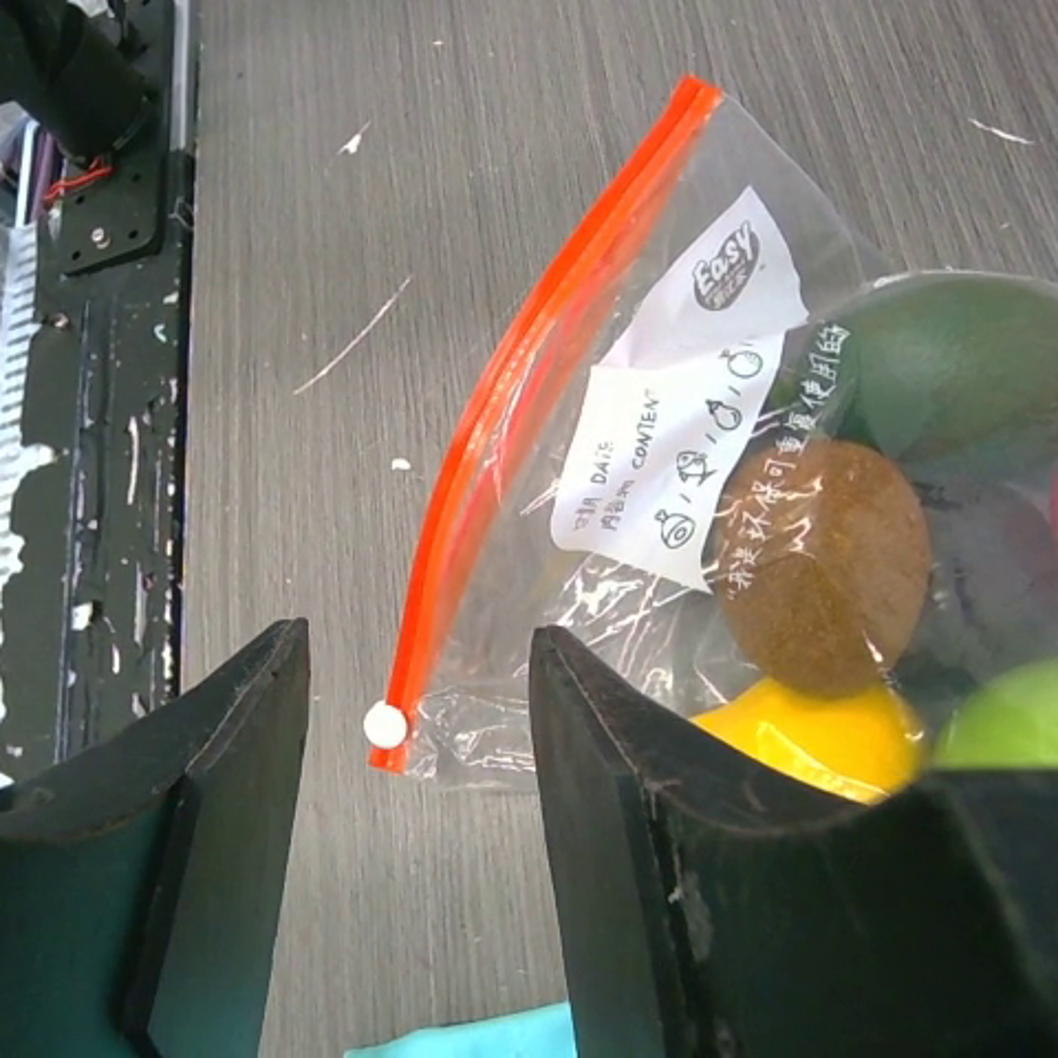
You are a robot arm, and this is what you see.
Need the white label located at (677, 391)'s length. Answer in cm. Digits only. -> 11.9
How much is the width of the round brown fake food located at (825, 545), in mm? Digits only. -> 53
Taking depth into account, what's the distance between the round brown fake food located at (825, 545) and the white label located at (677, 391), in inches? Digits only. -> 2.2
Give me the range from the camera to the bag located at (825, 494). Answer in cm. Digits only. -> 22.6
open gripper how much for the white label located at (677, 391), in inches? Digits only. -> 1.8
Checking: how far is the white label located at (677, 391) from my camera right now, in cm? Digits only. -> 24.0
